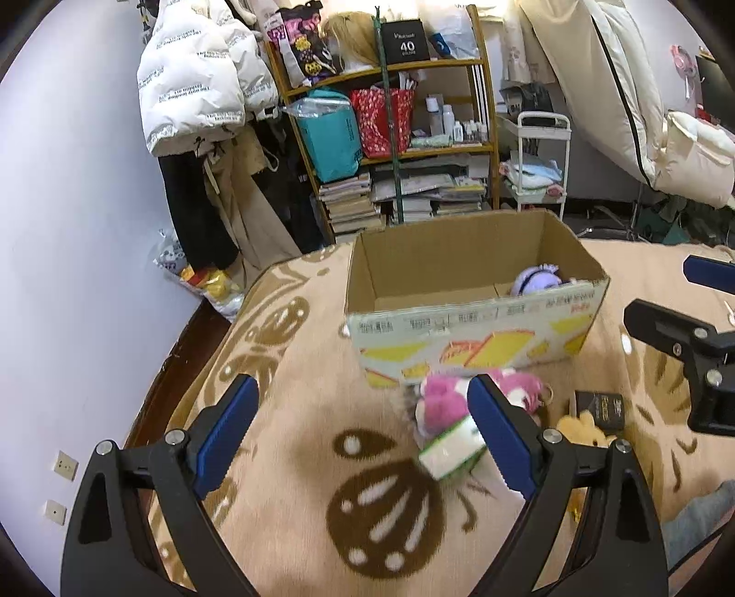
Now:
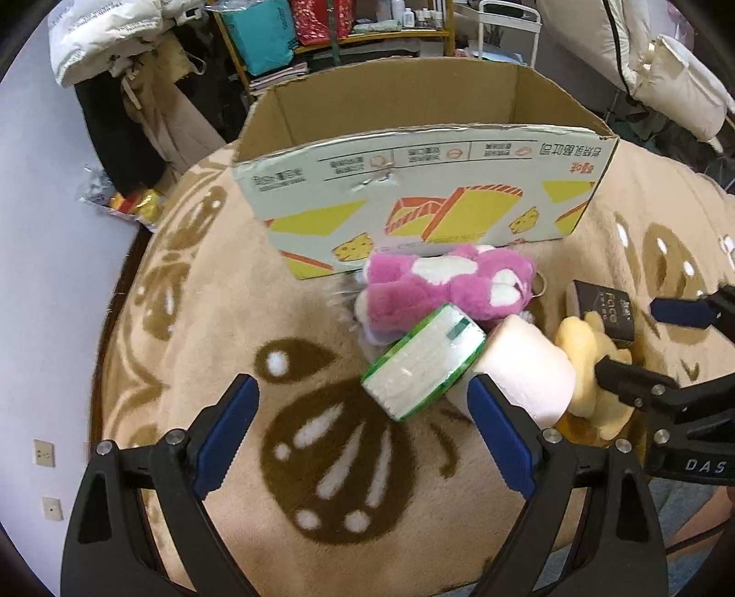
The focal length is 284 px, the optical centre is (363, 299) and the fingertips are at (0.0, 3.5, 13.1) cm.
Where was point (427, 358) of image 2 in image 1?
[458, 445]
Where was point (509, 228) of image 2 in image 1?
[527, 355]
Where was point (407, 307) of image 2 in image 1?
[450, 414]
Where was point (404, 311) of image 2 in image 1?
[448, 416]
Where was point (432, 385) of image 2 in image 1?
[461, 459]
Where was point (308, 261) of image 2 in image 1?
[383, 377]
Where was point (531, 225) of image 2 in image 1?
[543, 351]
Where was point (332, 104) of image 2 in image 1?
[404, 252]
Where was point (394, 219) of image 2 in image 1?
[446, 354]
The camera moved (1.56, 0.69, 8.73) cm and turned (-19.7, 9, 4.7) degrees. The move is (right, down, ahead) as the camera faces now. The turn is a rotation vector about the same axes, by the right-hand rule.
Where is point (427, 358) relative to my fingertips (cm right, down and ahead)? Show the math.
Match in image 1: (458, 445)
Lens distortion: too large to triangulate
Depth ≈ 11.5 cm
Right of the camera ≈ 2.7 cm
Down from the camera ≈ 2.5 cm
From the fingertips = (right, down, depth) - fingertips = (2.7, 2.5, 11.5) - (0.0, 3.5, 13.1) = (2.7, -1.0, -1.6) cm
Is that point where the fingertips would close? maybe
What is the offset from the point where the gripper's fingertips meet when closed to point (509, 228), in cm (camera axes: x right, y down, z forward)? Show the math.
Match in image 1: (527, 355)
Lens distortion: too large to triangulate
Depth ≈ 18.3 cm
Right of the camera ≈ 10.6 cm
Down from the camera ≈ -5.2 cm
From the fingertips = (right, down, depth) - fingertips = (10.6, -5.2, 18.3) - (0.0, 3.5, 13.1) = (10.6, -8.7, 5.2) cm
Is that point where the fingertips would close? no
